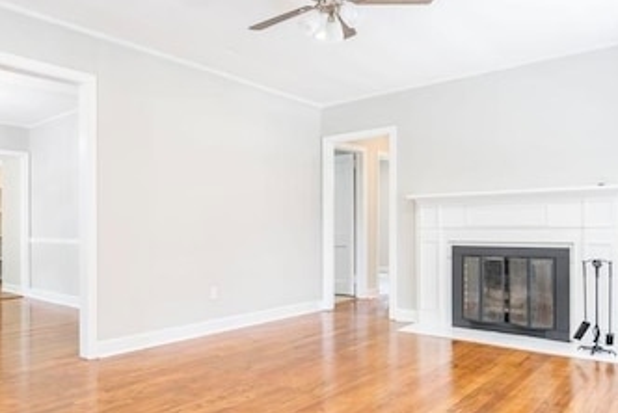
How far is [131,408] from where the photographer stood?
9.19ft

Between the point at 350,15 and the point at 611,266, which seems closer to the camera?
the point at 350,15

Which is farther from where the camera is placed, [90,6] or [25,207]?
[25,207]

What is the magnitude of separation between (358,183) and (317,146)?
1.47 metres

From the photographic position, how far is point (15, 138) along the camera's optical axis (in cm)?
716

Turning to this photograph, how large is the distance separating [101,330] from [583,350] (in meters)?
4.04

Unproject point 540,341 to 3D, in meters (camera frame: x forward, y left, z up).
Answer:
(4.95, -2.04, -1.24)

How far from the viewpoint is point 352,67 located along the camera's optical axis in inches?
207

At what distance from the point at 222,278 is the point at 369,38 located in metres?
2.67

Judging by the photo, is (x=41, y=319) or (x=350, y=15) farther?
(x=41, y=319)

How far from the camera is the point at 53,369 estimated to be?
138 inches

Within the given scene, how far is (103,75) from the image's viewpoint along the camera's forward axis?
4034mm

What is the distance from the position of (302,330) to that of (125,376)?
2.20 m

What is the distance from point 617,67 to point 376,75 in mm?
2036

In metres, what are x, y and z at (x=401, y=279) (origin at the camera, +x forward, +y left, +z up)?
(5.95, -0.99, -0.85)

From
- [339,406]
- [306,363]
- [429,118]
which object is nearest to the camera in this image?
[339,406]

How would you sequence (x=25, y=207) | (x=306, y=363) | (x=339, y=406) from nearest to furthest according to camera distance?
(x=339, y=406)
(x=306, y=363)
(x=25, y=207)

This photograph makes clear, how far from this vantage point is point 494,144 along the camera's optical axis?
18.2 ft

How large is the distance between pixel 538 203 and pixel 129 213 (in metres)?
3.79

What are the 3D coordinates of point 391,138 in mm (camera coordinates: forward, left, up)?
(6193, -907, 780)

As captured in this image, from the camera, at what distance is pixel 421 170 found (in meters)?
5.94

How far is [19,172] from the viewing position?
293 inches

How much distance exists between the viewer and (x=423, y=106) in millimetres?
5971
